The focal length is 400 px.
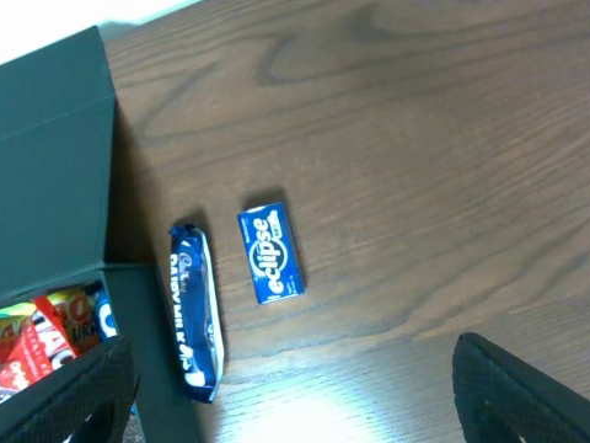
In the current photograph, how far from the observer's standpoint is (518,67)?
332 millimetres

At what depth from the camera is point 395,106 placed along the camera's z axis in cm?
34.3

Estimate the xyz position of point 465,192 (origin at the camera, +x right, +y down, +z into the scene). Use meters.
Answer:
(0.140, -0.024, 0.331)

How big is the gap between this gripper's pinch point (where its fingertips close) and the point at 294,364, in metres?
0.259

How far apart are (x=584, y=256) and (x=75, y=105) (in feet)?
1.537

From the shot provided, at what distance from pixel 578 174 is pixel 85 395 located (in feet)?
1.212

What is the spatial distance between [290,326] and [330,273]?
5.6 centimetres

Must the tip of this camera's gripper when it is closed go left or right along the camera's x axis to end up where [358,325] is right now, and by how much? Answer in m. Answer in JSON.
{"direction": "right", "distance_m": 0.055}

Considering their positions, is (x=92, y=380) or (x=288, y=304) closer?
(x=92, y=380)

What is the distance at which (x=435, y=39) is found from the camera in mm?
343

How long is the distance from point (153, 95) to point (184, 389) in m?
0.267

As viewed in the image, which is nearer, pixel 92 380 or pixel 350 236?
pixel 92 380

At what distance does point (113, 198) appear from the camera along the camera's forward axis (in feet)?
1.221

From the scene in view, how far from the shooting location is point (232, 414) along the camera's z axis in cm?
34.3

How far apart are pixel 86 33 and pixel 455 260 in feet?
1.336

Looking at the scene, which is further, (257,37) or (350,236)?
(257,37)

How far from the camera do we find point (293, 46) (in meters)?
0.360

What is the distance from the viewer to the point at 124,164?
373mm

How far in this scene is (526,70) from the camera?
1.086ft

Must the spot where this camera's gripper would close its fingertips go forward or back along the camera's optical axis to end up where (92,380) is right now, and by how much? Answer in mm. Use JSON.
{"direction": "back", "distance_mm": 19}

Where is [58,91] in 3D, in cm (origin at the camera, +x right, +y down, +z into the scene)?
(-23.4, -12.8, 38.6)

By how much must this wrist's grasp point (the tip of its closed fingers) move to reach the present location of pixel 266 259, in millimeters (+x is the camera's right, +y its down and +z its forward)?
(-22, -4, 231)

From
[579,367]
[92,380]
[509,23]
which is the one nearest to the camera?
[92,380]

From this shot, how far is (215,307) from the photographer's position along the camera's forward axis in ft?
1.121

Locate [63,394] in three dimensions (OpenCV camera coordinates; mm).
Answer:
(-40, 30, 67)

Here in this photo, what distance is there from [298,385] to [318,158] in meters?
0.195

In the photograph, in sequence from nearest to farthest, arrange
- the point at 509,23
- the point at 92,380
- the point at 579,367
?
the point at 92,380
the point at 579,367
the point at 509,23
